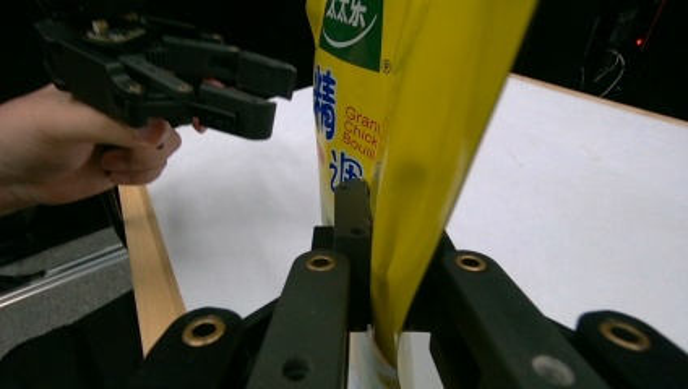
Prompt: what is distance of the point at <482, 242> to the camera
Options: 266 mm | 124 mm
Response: 266 mm

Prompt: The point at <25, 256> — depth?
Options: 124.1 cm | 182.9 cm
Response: 124.1 cm

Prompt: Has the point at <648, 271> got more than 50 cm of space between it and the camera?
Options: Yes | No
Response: No

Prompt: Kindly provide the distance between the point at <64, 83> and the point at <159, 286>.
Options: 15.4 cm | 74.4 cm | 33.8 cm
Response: 15.4 cm

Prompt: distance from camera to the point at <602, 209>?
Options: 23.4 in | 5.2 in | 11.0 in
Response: 11.0 in

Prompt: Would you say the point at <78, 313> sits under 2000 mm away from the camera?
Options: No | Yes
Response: Yes

